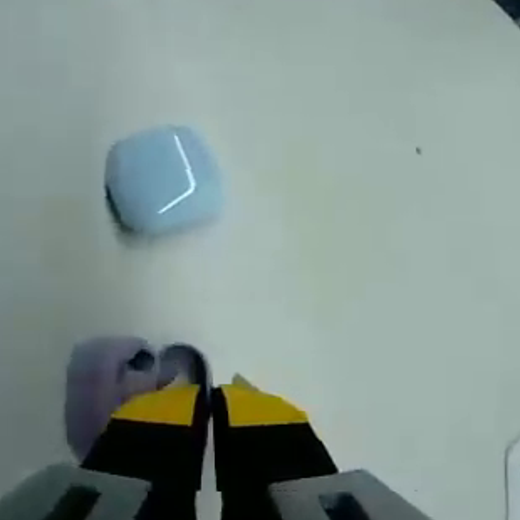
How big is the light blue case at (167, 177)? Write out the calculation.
True size ≈ 5.1 cm
Edge pixels: (108, 195), (216, 164)
Size in the image = sqrt((216 - 108)^2 + (195 - 164)^2) = 112 px
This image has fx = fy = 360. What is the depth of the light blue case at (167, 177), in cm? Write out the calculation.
Distance from the camera = focal length * true size / size in the image = 360 * 5.1 / 112 = 16.4 cm
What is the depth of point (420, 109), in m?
0.230
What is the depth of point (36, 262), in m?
0.147
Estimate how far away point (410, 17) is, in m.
0.306
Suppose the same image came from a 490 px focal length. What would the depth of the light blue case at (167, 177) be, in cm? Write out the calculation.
Distance from the camera = focal length * true size / size in the image = 490 * 5.1 / 112 = 22.3 cm
